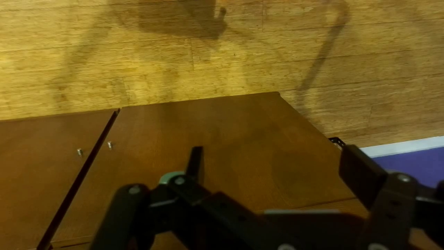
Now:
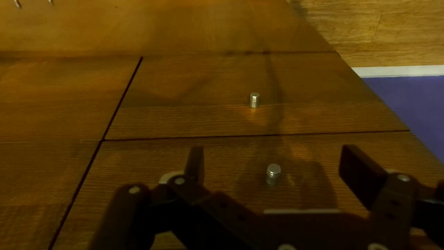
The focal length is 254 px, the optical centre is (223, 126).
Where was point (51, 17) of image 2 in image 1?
[124, 171]
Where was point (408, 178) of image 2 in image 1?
on the gripper
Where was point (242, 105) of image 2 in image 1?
out of view
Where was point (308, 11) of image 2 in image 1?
[312, 110]
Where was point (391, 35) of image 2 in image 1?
[382, 120]
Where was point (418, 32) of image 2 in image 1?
[403, 116]
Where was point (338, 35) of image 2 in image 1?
[339, 125]
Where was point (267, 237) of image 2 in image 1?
on the gripper
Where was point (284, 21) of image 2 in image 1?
[325, 153]
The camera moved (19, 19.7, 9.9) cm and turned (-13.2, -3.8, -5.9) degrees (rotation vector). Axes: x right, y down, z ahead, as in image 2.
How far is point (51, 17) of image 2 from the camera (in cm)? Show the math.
Same point in image 1: (124, 171)
Lens distortion: small
Without the rotation = (124, 171) rotated by (13.2, 3.8, 5.9) degrees = (143, 103)
Parallax in x = 143 - 51 = 92 px
Pixels from centre = 143 - 223 = -80 px
Depth = (focal length × move right - pixels from centre × move ahead) / parallax = (254 × 19 - (-80) × 9.9) / 92 = (4826 - (-792)) / 92 = 5618 / 92 = 61.1 cm
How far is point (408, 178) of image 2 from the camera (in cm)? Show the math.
Same point in image 1: it moves with the camera, so can't triangulate
Estimated depth ≈ 11.5 cm
